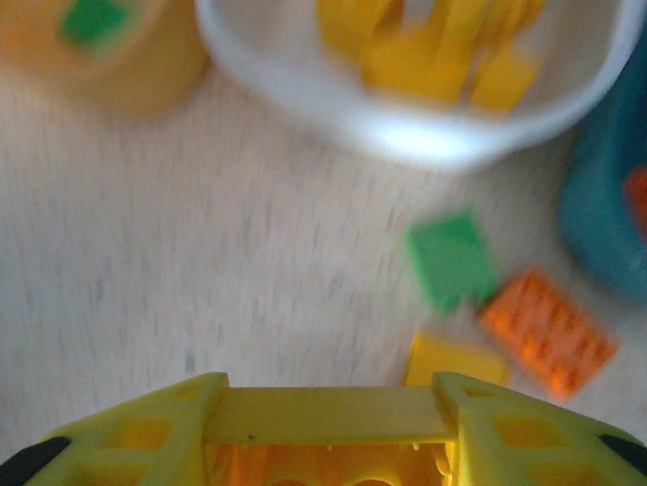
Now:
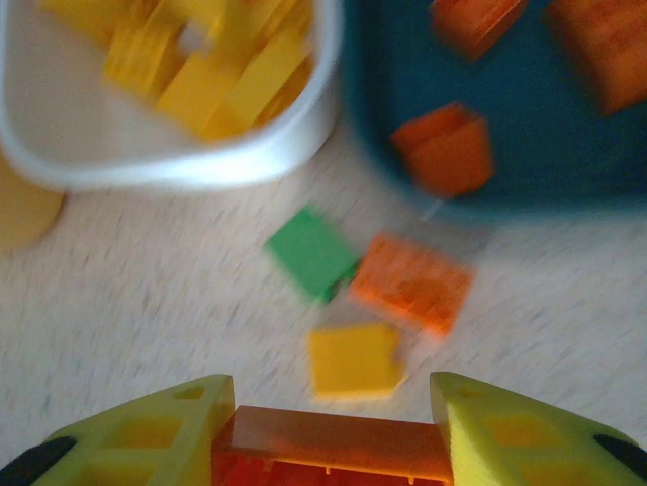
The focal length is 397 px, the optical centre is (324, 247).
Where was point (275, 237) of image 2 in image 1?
[420, 226]
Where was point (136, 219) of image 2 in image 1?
[265, 144]
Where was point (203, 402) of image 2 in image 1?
on the gripper
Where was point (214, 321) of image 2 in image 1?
[313, 282]
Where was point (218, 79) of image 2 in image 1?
[438, 42]
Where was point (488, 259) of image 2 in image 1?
[618, 335]
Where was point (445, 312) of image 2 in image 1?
[574, 373]
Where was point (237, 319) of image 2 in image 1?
[337, 289]
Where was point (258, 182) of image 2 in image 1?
[410, 161]
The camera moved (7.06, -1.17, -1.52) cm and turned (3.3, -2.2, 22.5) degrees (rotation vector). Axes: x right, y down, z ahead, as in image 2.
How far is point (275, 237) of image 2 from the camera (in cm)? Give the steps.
Same point in image 1: (420, 226)
Lens distortion: small
Corrected for the turn = (420, 226) rotated by (-3.3, 2.2, -22.5) degrees = (424, 210)
Disparity in x = 424 - 275 = 149 px
Pixels from centre = 424 - 324 = 100 px
Depth = (focal length · move right - pixels from centre · move ahead) / disparity = (397 · 7.06 - 100 · (-1.52)) / 149 = (2802.82 - (-152)) / 149 = 2954.82 / 149 = 19.8 cm
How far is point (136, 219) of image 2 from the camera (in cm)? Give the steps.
Same point in image 1: (265, 144)
Lens distortion: small
Corrected for the turn = (265, 144) rotated by (-3.3, 2.2, -22.5) degrees = (251, 195)
Disparity in x = 251 - 136 = 115 px
Pixels from centre = 251 - 324 = -73 px
Depth = (focal length · move right - pixels from centre · move ahead) / disparity = (397 · 7.06 - (-73) · (-1.52)) / 115 = (2802.82 - 110.96) / 115 = 2691.86 / 115 = 23.4 cm
